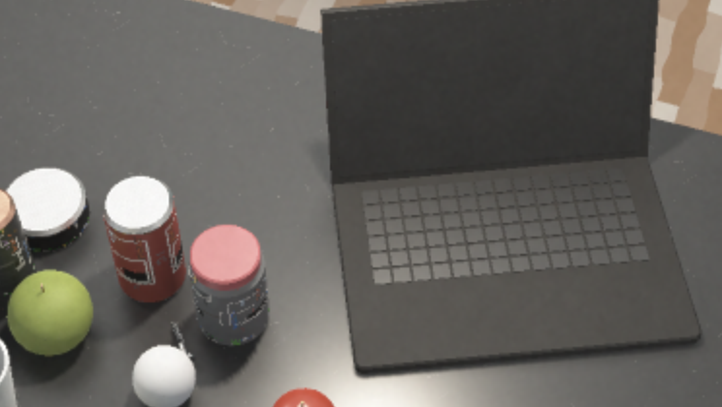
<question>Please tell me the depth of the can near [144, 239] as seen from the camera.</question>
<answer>Around 4.2 ft.</answer>
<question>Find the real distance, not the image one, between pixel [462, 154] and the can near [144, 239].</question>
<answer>Around 1.1 ft.</answer>
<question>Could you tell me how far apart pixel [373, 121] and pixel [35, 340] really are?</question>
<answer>Around 1.3 ft.</answer>
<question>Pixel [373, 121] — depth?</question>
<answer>Around 4.6 ft.</answer>
